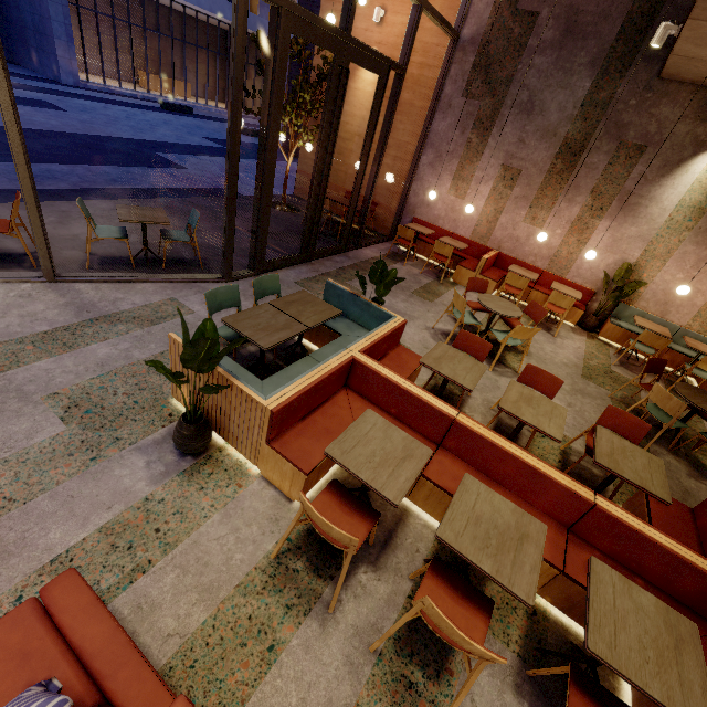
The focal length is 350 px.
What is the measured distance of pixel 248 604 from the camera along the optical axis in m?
2.35

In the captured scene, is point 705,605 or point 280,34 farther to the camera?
point 280,34

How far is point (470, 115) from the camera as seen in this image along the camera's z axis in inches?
325

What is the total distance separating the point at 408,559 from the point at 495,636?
0.76m

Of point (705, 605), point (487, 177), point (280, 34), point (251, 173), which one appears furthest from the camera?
point (251, 173)

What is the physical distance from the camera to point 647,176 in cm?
701

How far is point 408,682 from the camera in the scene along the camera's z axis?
2.23 metres

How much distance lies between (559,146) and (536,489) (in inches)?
307

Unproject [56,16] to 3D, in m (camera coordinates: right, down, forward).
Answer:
(-16.56, -18.84, 19.73)

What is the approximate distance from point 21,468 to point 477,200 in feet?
31.3

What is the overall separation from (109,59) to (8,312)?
119 ft

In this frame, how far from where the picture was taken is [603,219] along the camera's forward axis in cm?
762

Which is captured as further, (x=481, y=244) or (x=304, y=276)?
(x=481, y=244)

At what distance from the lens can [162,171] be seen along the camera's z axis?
11.5 metres

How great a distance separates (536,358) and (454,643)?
5.34 m

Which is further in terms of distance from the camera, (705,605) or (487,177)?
(487,177)

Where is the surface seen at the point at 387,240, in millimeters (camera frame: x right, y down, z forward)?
(952, -3198, 9984)

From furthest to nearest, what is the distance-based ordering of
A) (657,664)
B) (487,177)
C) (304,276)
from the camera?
(487,177)
(304,276)
(657,664)

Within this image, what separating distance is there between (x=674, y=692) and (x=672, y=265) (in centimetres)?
814

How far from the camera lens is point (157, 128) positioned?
56.5 ft

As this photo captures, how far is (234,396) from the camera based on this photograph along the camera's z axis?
2.92 m

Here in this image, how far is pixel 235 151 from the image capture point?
15.6 feet

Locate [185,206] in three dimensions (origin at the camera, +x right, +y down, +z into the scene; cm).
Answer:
(-392, -344, 823)
